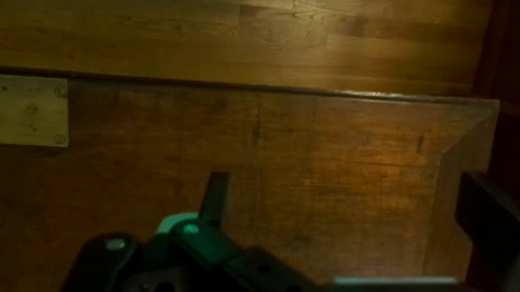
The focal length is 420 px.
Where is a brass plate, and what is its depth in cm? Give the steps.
Position in the image: (22, 110)
Opposite edges: (19, 144), (23, 76)
Apparent span = √((23 - 19)² + (144 - 76)²) = 68 px
Actual span ≈ 6.5 cm
Depth = focal length · actual span / apparent span = 420 · 6.5 / 68 = 40.1 cm
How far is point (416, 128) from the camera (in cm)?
45.9
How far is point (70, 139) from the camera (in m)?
0.41
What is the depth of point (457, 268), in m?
0.51
